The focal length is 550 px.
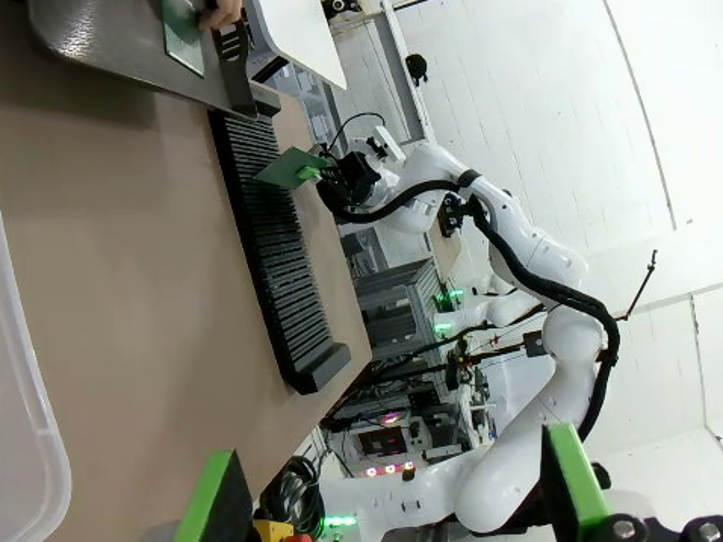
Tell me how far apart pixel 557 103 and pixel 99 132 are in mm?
3928

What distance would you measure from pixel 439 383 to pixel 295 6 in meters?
1.867

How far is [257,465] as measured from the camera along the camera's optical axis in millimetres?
658

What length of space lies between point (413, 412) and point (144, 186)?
2.452 m

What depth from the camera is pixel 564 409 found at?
0.871m

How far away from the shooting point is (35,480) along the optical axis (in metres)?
0.265

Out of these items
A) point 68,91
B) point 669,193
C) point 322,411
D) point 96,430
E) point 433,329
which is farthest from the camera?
point 669,193

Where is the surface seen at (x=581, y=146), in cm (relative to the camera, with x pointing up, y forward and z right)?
(96.1, 386.8, 166.3)

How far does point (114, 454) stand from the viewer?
436 millimetres

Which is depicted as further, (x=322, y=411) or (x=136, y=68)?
(x=322, y=411)

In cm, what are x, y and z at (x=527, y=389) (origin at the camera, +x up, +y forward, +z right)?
(-55.3, 244.4, 77.5)

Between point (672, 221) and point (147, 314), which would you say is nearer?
point (147, 314)

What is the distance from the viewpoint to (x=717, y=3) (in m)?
3.297

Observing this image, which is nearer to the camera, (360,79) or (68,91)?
(68,91)

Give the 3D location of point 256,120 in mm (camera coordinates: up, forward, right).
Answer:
(249, 874, -174)

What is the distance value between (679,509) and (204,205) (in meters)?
3.808

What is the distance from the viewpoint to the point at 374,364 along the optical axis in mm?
2803

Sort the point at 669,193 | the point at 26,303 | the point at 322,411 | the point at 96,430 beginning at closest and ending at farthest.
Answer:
the point at 26,303 → the point at 96,430 → the point at 322,411 → the point at 669,193

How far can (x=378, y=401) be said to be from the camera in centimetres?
288.4

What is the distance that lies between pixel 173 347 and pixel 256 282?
0.226m

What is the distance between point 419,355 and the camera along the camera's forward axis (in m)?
2.720

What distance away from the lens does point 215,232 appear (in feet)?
2.339

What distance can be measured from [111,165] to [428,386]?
2306mm
